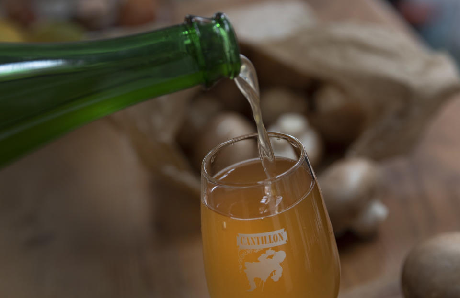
From where the picture was taken, the glass rim is about 351 mm away.
The image puts the mushroom @ 353,196 at a depth of 499 mm.
Looking at point 214,235 and point 329,45, the one further back is point 329,45.
